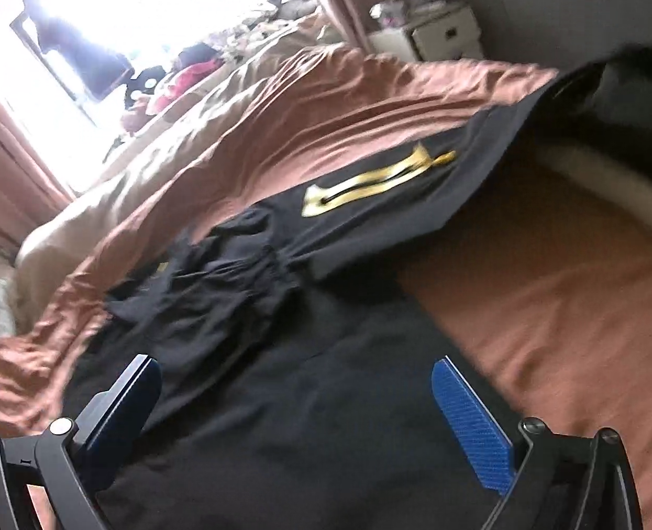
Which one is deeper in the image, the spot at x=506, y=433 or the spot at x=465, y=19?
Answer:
The spot at x=465, y=19.
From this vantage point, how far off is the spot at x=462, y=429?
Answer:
3.3 inches.
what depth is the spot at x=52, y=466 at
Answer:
1.6 inches.
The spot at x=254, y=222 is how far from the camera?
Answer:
15.5 inches.
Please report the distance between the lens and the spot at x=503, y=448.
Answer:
2.4 inches.
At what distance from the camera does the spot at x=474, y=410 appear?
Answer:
3.0 inches.
